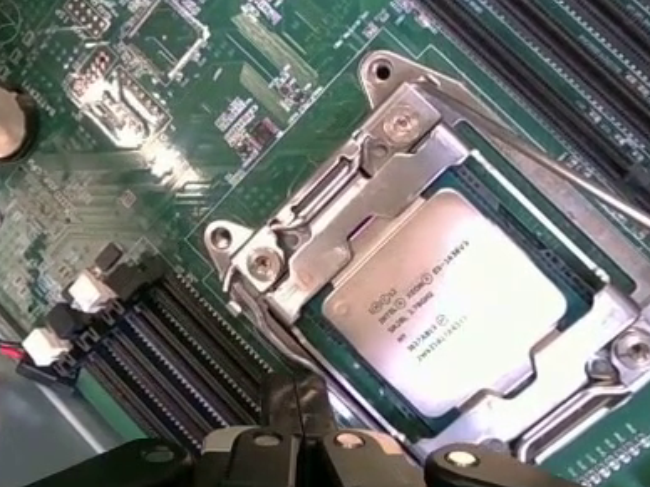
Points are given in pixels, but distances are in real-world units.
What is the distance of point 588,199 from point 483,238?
23 millimetres

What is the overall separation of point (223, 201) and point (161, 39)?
44 mm

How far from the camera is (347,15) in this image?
0.501 feet

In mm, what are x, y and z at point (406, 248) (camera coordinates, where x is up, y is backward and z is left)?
(-1, -152, -18)

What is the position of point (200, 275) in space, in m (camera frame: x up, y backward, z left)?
(-0.008, -0.168, 0.032)

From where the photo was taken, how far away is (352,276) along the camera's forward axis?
0.155m

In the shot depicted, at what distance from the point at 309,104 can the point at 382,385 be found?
0.227ft

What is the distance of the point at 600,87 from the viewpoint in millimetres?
145

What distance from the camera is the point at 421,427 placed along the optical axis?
0.524 feet

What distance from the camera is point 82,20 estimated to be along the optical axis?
16.3 cm

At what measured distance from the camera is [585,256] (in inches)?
5.85

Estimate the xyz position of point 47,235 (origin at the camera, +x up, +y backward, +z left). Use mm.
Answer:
(2, -174, 76)

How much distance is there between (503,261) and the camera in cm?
14.9

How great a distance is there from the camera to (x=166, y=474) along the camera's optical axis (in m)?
0.097

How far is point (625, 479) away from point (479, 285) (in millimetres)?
56

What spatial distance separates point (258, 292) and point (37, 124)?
0.076m

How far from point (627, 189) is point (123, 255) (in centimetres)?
12.0

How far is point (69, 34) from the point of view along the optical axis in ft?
0.538
